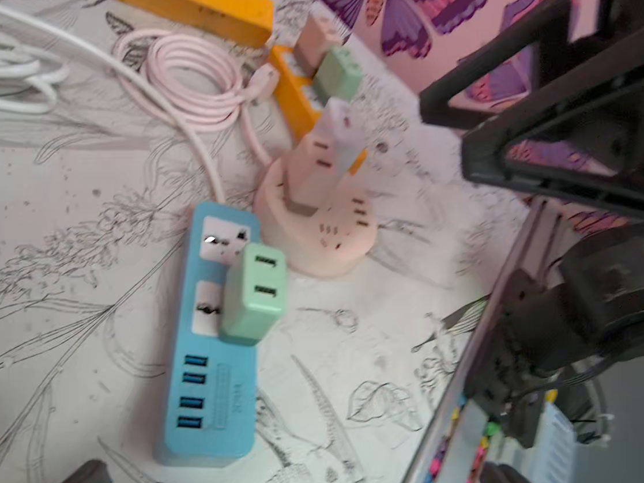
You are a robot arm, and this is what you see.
the white plug located at (x=324, y=154) tip-to-tip length ... 0.086 m
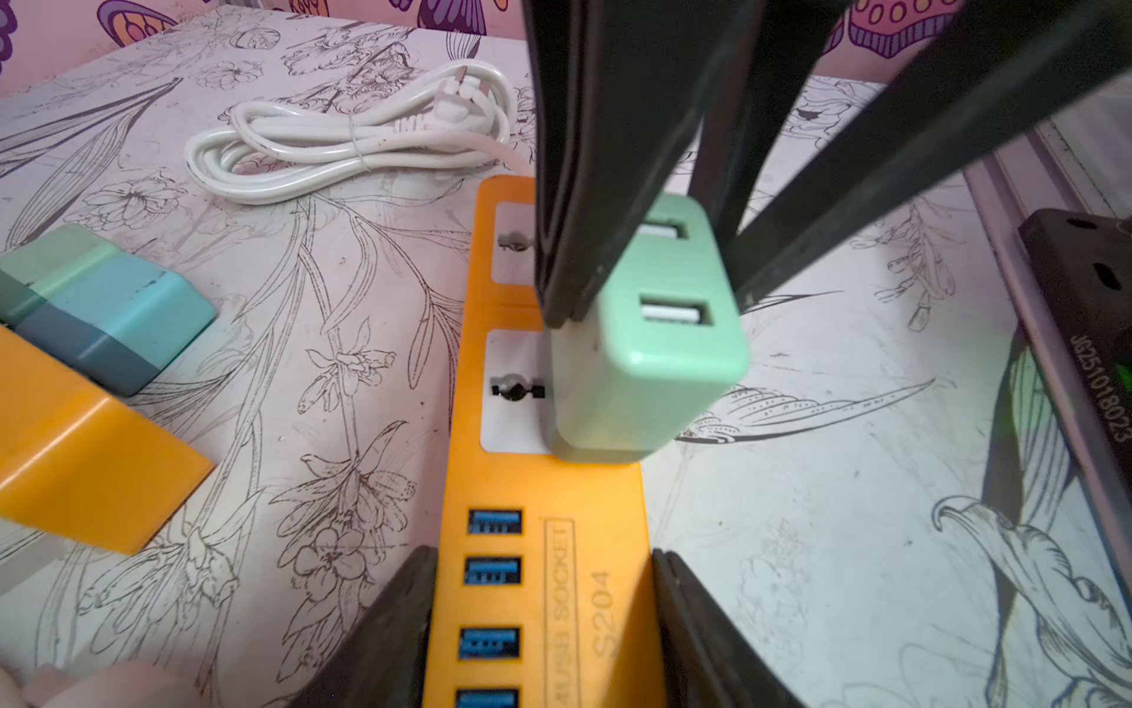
the mint green plug located at (x=654, y=355) tip-to-tip length ... 0.052 m
